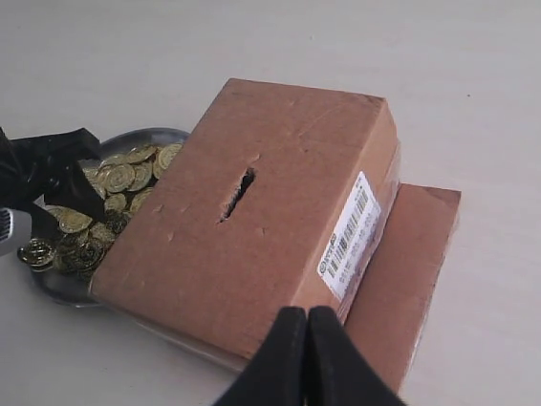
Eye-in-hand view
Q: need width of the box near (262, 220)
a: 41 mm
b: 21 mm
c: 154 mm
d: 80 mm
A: c
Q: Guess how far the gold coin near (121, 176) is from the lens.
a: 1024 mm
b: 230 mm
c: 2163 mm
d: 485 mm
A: d
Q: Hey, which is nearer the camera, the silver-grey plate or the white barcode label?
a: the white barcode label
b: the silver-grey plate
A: a
